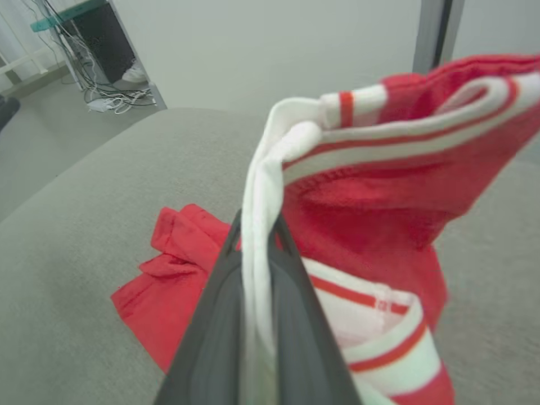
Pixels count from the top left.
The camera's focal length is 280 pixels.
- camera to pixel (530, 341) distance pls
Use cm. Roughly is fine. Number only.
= 19
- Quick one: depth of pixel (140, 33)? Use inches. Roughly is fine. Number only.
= 40
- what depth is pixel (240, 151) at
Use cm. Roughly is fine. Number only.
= 41
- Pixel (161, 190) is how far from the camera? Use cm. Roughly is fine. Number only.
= 37
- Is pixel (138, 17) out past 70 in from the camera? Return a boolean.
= False
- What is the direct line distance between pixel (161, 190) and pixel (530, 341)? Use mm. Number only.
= 391
